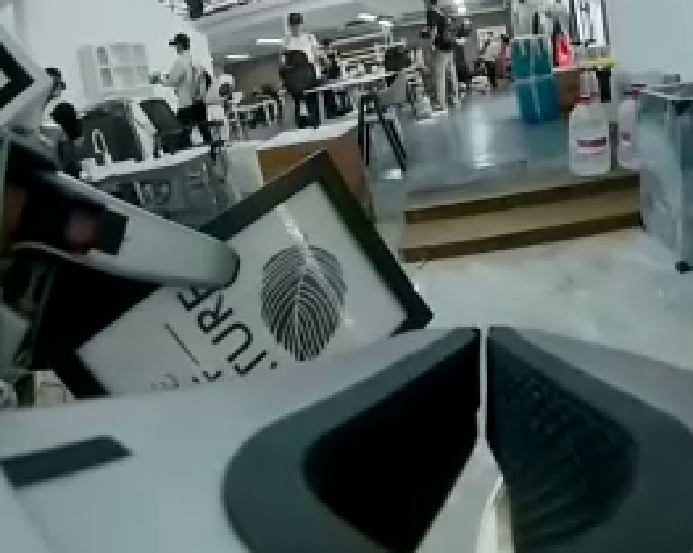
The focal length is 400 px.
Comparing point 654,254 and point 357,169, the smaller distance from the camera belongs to point 654,254.
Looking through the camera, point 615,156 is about 2.10 meters away.
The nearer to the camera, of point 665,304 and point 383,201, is point 665,304.
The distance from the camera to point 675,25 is 1.49 meters.
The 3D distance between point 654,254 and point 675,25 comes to 1.50 meters.
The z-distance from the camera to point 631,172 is 1.97 meters.
